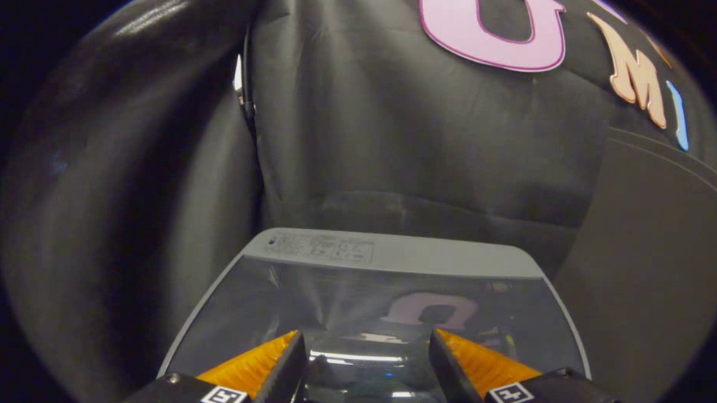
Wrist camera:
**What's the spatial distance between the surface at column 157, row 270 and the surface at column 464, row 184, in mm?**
About 459 millimeters.

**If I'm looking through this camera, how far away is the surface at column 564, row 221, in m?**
About 0.351 meters.

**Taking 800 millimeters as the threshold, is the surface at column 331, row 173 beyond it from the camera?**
Nope.

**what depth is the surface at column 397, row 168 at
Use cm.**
About 38.1 centimeters.

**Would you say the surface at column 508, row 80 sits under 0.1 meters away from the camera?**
Nope.

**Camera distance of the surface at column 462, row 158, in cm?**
About 35.7 centimeters.

